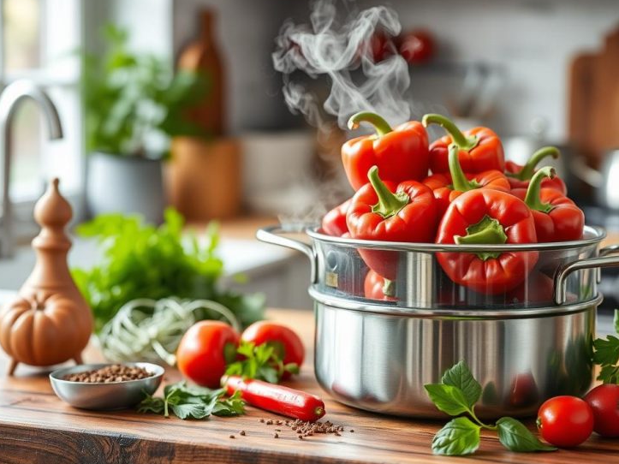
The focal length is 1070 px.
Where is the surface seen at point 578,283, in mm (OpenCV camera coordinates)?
(319, 61, 1259)

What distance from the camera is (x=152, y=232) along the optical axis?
1782 millimetres

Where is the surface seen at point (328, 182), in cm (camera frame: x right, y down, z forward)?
(7, -17, 379)

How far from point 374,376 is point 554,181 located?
0.34 meters

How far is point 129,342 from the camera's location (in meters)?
1.61

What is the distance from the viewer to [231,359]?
1439 millimetres

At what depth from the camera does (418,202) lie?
1213mm

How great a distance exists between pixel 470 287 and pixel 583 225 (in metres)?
0.19

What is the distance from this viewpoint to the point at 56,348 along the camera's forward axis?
1.46m

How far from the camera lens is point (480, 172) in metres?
1.31

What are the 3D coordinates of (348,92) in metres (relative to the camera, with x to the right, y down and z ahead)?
(0.06, -0.22, 1.67)

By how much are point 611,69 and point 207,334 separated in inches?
97.0

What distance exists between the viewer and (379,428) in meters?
1.23

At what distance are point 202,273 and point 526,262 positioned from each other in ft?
2.44

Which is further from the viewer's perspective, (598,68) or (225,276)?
(598,68)

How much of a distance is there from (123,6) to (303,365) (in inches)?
78.6

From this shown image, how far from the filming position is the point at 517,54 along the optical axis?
3.68 metres

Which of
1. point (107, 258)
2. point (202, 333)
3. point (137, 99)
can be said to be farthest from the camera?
point (137, 99)

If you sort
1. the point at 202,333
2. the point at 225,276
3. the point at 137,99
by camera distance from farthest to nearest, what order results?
the point at 137,99, the point at 225,276, the point at 202,333

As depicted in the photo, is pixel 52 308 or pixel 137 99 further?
pixel 137 99

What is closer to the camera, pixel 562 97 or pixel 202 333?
pixel 202 333

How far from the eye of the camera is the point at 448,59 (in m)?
3.78

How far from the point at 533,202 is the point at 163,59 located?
2196mm
